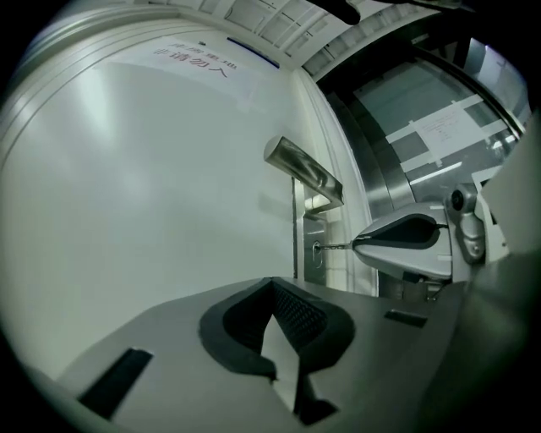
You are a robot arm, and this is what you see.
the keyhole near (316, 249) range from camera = 0.179 meters
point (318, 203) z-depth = 0.180 meters
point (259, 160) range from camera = 0.166 meters
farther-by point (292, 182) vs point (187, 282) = 0.112 meters
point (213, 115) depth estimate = 0.136 meters
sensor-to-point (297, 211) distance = 0.183 meters
